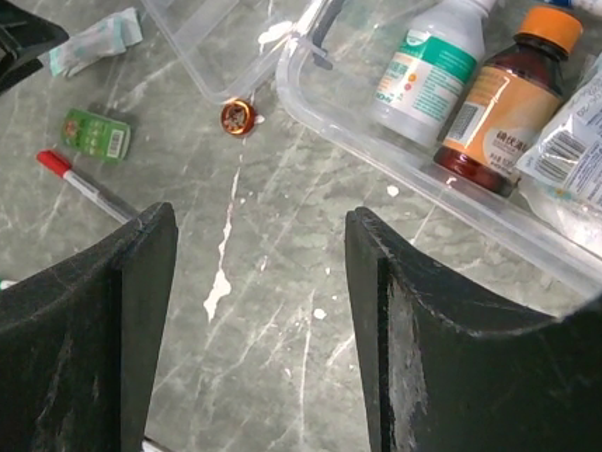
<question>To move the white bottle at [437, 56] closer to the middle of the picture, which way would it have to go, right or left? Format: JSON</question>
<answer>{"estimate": "left"}</answer>
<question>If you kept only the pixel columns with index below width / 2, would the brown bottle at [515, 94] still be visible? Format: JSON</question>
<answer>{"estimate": "no"}</answer>
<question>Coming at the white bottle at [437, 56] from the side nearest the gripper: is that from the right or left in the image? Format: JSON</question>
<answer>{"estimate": "left"}</answer>
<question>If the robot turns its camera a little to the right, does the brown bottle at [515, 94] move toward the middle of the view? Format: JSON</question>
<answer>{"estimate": "yes"}</answer>
